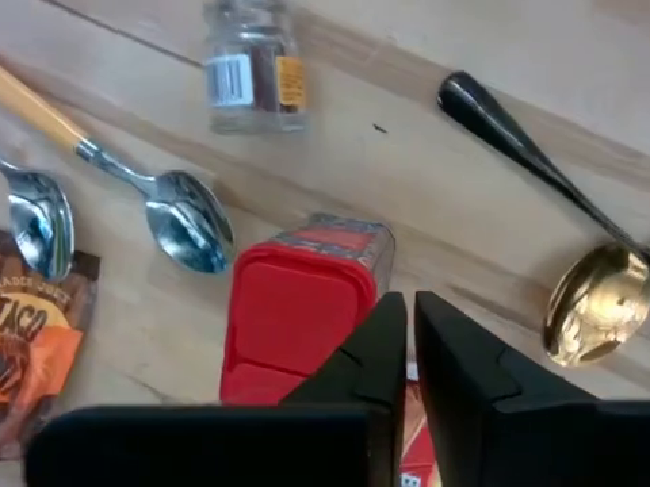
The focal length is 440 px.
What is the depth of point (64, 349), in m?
0.242
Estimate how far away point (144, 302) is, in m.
0.242
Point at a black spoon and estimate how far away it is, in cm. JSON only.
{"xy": [528, 154], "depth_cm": 19.8}
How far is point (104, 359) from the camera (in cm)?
25.4
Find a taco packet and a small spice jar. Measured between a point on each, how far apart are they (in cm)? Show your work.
Taco packet: pixel (8, 332), depth ≈ 24.6 cm
Small spice jar: pixel (253, 66), depth ≈ 16.9 cm
Gap across the image ≈ 19.9 cm
Depth gap = 24.6 − 16.9 = 7.7 cm
Total distance = √(gap across the image² + depth gap²) = √(19.9² + 7.7²) = 21.3 cm
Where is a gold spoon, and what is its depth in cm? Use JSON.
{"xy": [601, 305], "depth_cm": 18.9}
